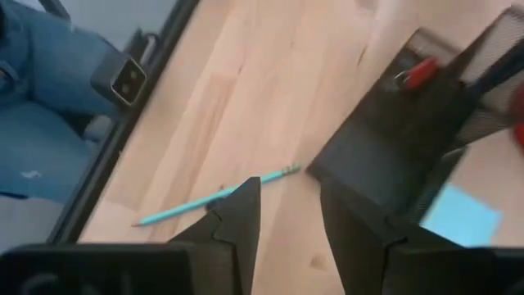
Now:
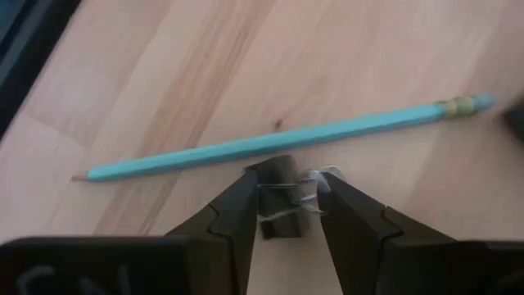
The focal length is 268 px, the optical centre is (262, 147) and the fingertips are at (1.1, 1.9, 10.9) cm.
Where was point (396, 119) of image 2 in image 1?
[268, 177]
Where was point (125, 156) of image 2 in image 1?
[155, 211]
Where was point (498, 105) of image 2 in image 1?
[305, 165]
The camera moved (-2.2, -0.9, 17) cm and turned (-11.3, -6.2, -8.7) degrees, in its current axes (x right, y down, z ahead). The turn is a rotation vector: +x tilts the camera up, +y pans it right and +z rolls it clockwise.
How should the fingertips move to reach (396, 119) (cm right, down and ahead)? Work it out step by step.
Match in image 1: (268, 177)
Lens distortion: small
Without the rotation = (268, 177) rotated by (11.3, 6.2, 8.7) degrees = (297, 127)
Shift in x = 297 − 396 = -99 px
Pixels from centre = 297 − 262 = 35 px
Depth = (focal length × move right − pixels from centre × move ahead) ÷ shift = (268 × (-2.2) − 35 × 17) ÷ (-99) = (-589.6 − 595) ÷ (-99) = -1184.6 ÷ (-99) = 12.0 cm
Right of the camera = (x − centre x) × depth ÷ focal length = (396 − 262) × 12.0 ÷ 268 = 6.0 cm
Down from the camera = (y − centre y) × depth ÷ focal length = (119 − 147) × 12.0 ÷ 268 = -1.3 cm
Offset = (right, down, depth) − fingertips = (6.0, -1.3, 12.0) − (1.1, 1.9, 10.9) = (4.9, -3.2, 1.1) cm
Would the fingertips close on that exact spot? no
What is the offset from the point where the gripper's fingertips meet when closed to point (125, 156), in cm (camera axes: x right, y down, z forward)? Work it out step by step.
Match in image 1: (155, 211)
Lens distortion: small
Without the rotation = (155, 211) rotated by (11.3, 6.2, 8.7) degrees = (185, 142)
Shift in x = 185 − 125 = 60 px
Pixels from centre = 185 − 262 = -77 px
Depth = (focal length × move right − pixels from centre × move ahead) ÷ shift = (268 × (-2.2) − (-77) × 17) ÷ 60 = (-589.6 − (-1309)) ÷ 60 = 719.4 ÷ 60 = 12.0 cm
Right of the camera = (x − centre x) × depth ÷ focal length = (125 − 262) × 12.0 ÷ 268 = -6.1 cm
Down from the camera = (y − centre y) × depth ÷ focal length = (156 − 147) × 12.0 ÷ 268 = 0.4 cm
Offset = (right, down, depth) − fingertips = (-6.1, 0.4, 12.0) − (1.1, 1.9, 10.9) = (-7.2, -1.5, 1.1) cm
Would the fingertips close on that exact spot? no
